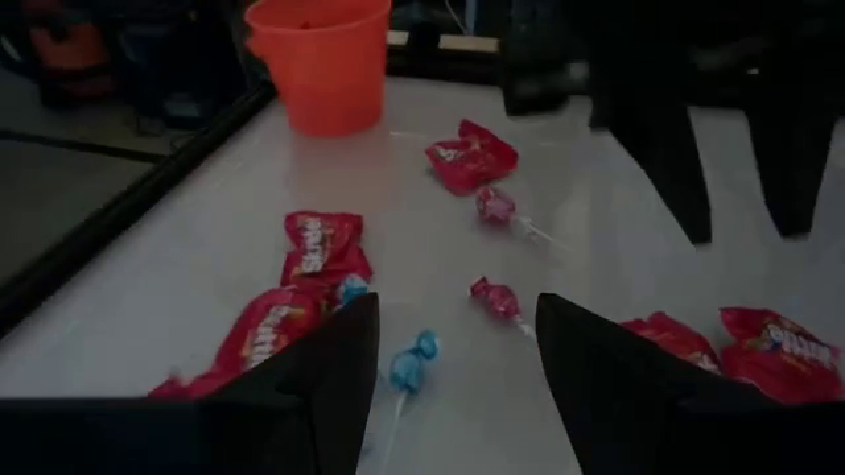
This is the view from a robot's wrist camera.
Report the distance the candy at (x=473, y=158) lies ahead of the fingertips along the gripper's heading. 0.308 meters along the approach axis.
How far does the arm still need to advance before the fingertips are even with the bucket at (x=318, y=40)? Something like 0.319 meters.
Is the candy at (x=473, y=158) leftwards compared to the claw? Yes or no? no
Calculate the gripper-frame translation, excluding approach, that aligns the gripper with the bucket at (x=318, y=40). Approximately 0.106 meters to the left and 0.094 meters up.
